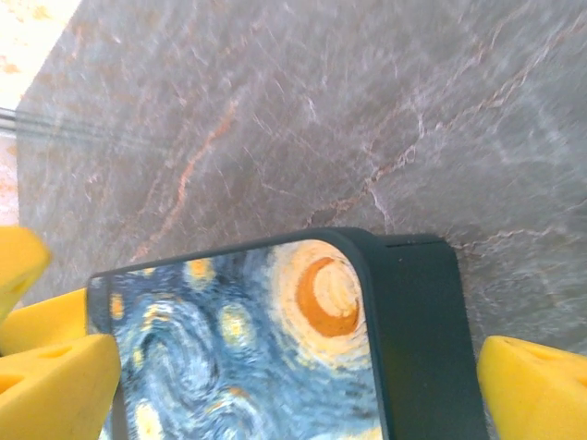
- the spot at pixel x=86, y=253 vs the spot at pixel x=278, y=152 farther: The spot at pixel x=86, y=253.
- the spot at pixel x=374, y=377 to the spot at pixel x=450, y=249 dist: 7.7 centimeters.
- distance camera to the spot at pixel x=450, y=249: 14.2 centimeters.
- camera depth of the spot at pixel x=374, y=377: 8.3 centimeters.
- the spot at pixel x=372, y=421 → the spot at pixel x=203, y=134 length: 21.7 centimeters.
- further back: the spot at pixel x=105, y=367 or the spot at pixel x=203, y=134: The spot at pixel x=203, y=134.
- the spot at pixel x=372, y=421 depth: 8.3 centimeters.
